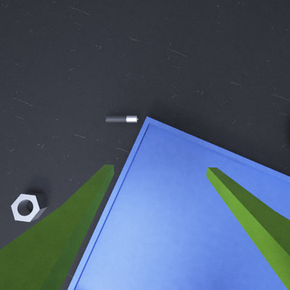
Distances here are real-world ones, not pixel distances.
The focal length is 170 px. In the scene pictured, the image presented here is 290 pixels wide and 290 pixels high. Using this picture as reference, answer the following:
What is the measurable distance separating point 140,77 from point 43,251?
251 mm

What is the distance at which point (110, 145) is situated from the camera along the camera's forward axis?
0.816 ft

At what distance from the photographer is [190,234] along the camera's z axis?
8.85 inches

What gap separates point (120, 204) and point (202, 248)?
12.2 centimetres

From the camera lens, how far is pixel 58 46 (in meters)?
0.275

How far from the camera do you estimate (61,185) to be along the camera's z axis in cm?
24.1

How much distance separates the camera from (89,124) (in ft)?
0.834

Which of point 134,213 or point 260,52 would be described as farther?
point 260,52

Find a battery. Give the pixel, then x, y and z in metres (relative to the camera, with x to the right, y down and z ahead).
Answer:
[121, 118], at (-0.033, -0.037, 0.244)

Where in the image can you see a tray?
(191, 220)

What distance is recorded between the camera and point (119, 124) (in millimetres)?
253

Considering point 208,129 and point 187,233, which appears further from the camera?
point 208,129

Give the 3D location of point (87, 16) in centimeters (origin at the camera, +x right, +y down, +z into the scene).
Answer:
(-9.4, -21.2, 28.3)

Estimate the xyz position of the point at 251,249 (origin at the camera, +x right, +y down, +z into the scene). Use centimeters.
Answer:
(13.9, 13.6, 22.0)

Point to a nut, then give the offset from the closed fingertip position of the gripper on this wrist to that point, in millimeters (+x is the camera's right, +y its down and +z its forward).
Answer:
(22, 208), offset (-173, 63, 93)

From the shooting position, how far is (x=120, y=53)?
0.271m

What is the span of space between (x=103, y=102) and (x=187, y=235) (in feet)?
0.724

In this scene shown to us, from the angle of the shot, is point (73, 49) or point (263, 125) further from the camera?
point (73, 49)

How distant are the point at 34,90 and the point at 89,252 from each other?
242 mm

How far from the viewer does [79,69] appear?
0.880ft
